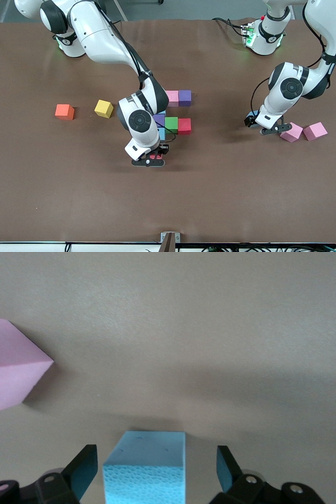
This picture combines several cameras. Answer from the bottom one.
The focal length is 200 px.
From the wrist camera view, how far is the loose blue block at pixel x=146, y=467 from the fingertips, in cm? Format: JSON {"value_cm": 2.0}
